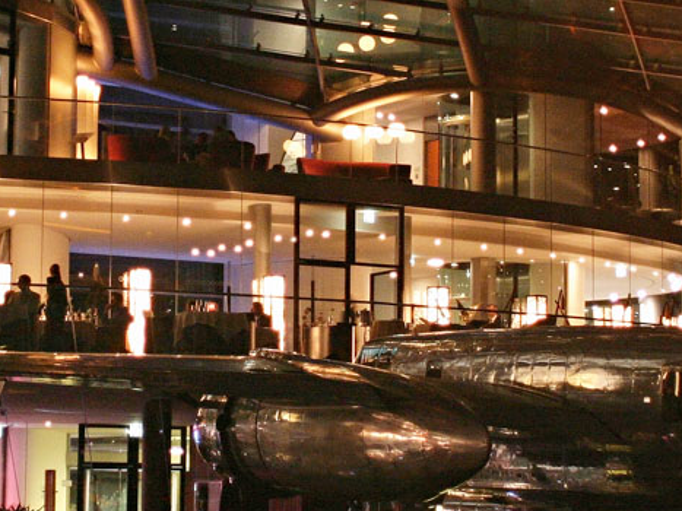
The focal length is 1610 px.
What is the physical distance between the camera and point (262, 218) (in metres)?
34.9

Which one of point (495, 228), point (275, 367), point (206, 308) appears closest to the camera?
point (275, 367)

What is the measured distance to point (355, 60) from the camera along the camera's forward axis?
46322 mm

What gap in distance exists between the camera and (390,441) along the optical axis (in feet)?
50.9

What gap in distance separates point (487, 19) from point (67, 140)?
50.3 ft

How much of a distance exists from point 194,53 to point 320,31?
3.65 m

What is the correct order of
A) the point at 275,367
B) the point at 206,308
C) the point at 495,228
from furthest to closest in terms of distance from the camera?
the point at 495,228, the point at 206,308, the point at 275,367

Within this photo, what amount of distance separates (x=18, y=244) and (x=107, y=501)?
6.12 metres

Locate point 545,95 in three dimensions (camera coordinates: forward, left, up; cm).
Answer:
(4536, -574, 450)

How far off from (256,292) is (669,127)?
1765cm

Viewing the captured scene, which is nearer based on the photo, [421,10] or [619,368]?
[619,368]

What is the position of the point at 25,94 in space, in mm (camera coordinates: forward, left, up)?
(38887, 7696, 3935)

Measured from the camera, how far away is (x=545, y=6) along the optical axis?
145 ft

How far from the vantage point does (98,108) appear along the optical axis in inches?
1348

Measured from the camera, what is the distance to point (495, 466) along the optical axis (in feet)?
57.8

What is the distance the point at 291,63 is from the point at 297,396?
3139cm

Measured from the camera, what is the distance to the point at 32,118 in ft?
110

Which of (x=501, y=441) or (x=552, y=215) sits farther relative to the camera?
(x=552, y=215)

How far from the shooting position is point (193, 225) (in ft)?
115

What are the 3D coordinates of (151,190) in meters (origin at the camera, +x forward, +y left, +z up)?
(33.68, 3.99, 1.37)

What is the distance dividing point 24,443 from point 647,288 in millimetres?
19900

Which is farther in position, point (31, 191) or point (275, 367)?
point (31, 191)

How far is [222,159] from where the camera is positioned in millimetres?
34468
